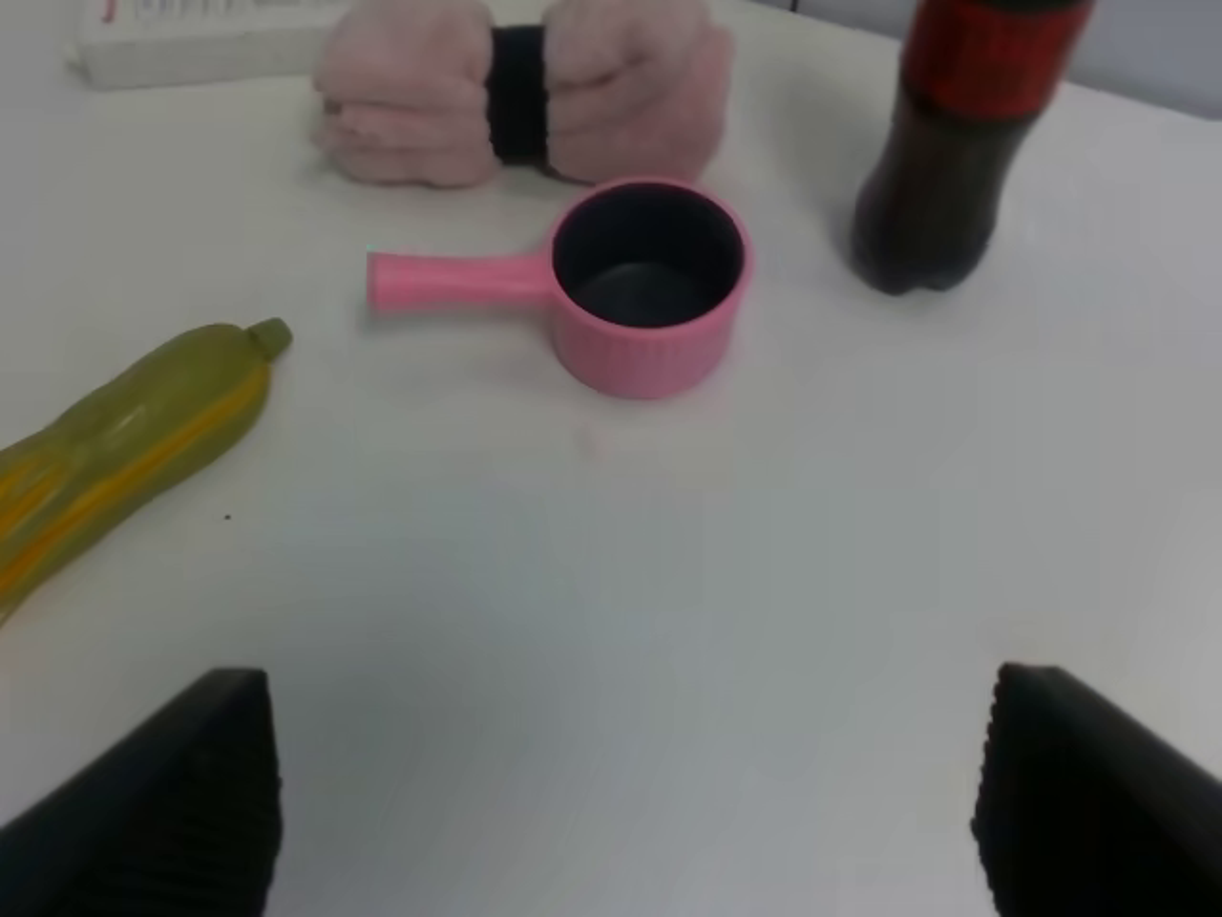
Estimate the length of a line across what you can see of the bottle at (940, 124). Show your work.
Actual span ~ 5.2 cm
Opposite edges: (897, 105), (1012, 157)
Span in the image = sqrt((1012 - 897)**2 + (157 - 105)**2) = 126 px
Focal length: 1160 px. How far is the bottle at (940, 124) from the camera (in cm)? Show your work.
Distance = focal length * actual span / span in the image = 1160 * 5.2 / 126 = 47.9 cm
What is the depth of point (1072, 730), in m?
0.101
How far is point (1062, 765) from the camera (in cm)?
10.2
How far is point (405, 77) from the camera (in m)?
0.519
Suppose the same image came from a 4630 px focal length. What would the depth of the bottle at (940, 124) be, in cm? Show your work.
Distance = focal length * actual span / span in the image = 4630 * 5.2 / 126 = 191.1 cm
